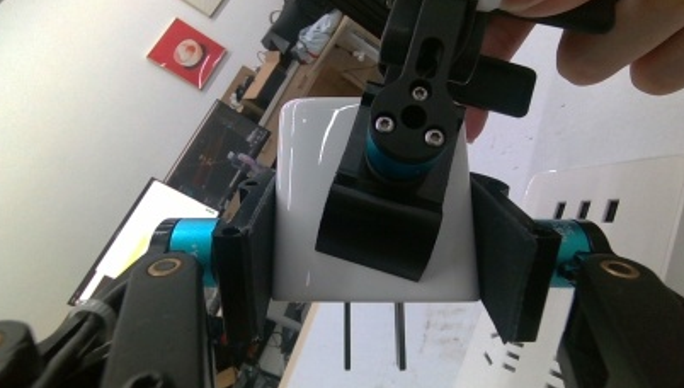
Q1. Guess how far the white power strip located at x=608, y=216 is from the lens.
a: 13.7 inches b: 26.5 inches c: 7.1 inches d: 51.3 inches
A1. c

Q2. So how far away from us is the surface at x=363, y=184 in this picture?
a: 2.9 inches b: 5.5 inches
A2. a

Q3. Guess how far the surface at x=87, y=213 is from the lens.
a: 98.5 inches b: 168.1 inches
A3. a

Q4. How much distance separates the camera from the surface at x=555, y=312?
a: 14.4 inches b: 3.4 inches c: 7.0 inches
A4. c

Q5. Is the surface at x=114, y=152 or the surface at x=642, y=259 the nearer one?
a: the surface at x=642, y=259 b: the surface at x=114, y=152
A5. a

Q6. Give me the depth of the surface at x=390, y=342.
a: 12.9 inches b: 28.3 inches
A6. a

